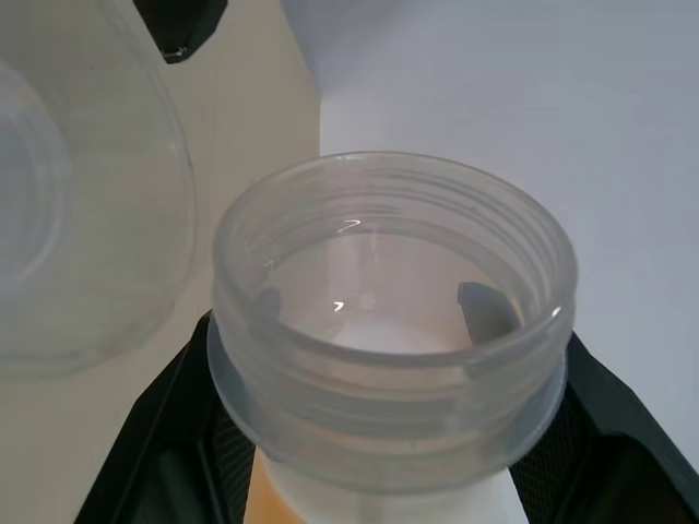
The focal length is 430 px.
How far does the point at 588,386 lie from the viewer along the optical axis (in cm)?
6.6

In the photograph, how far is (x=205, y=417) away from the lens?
61mm

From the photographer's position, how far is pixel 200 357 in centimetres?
6.9

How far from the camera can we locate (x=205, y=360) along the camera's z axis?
0.224 ft

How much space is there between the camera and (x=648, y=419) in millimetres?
63

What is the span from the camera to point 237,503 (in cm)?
7.1

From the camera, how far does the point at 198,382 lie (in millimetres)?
66

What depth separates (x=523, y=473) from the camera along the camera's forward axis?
74mm
